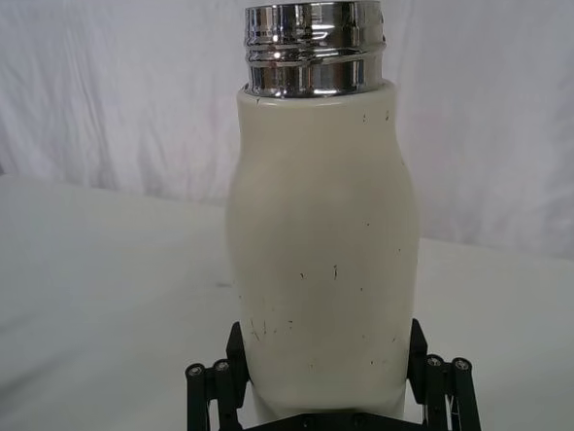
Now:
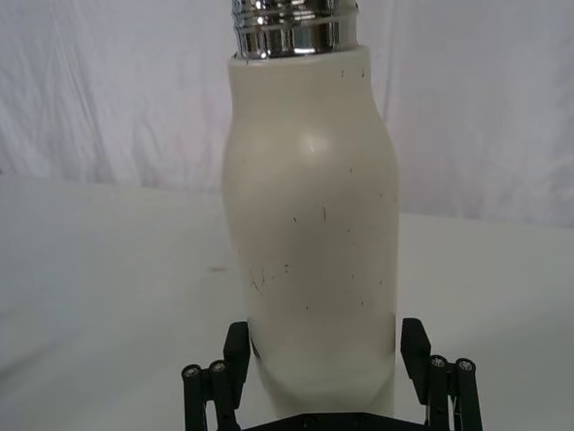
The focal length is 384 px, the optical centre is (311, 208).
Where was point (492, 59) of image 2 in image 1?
[497, 93]
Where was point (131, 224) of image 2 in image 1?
[135, 234]
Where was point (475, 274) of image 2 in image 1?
[472, 304]
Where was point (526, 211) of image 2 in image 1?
[523, 239]
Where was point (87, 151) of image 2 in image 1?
[92, 155]
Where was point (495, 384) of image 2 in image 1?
[489, 418]
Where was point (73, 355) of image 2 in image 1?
[78, 369]
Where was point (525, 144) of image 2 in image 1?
[525, 175]
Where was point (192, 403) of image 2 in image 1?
on the gripper
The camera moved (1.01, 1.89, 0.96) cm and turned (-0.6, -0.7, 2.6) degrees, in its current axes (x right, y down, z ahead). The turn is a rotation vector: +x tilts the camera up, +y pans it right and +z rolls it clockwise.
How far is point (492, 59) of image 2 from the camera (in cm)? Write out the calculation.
Match in image 1: (497, 93)
Lens distortion: small
With the camera's turn undone = (497, 93) rotated by (0.6, 0.7, -2.6) degrees = (498, 79)
Disparity in y = 79 - 59 = 20 px
Pixels from centre = 79 - 208 = -129 px
Depth = (focal length · move down - pixels from centre · move ahead) / disparity = (384 · 1.89 - (-129) · 0.96) / 20 = (725.76 - (-123.84)) / 20 = 849.6 / 20 = 42.5 cm
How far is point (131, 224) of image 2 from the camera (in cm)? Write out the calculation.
Match in image 1: (135, 234)
Lens distortion: small
With the camera's turn undone = (135, 234) rotated by (0.6, 0.7, -2.6) degrees = (142, 238)
Disparity in y = 238 - 224 = 14 px
Pixels from centre = 238 - 208 = 30 px
Depth = (focal length · move down - pixels from centre · move ahead) / disparity = (384 · 1.89 - 30 · 0.96) / 14 = (725.76 - 28.8) / 14 = 696.96 / 14 = 49.8 cm
